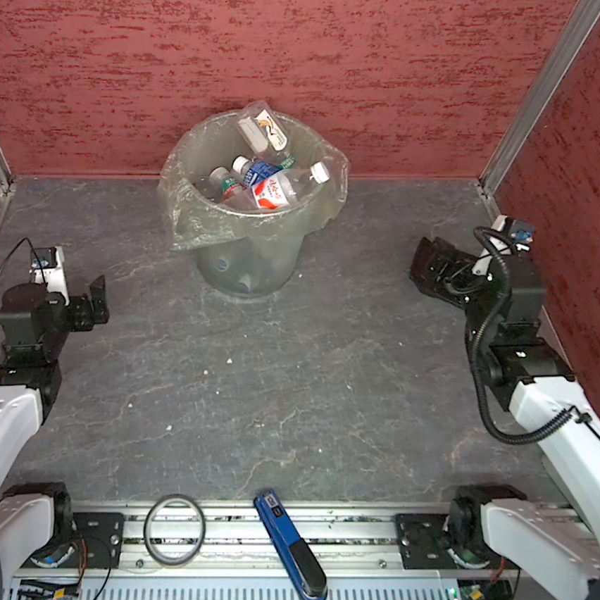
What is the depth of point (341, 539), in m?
0.773
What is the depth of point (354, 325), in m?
0.995
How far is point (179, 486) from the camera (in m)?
0.810
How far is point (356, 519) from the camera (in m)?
0.793
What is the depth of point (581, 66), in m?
0.966
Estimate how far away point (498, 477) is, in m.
0.822
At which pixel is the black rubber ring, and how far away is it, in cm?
(151, 513), 77.2 cm
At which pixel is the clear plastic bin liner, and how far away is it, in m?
(194, 216), 0.820 m
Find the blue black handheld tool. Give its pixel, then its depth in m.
(304, 563), 0.725 m
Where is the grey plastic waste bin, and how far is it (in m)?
(247, 254), 0.916 m
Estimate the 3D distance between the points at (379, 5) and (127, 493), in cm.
93.8
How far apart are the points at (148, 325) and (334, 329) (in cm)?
36.1
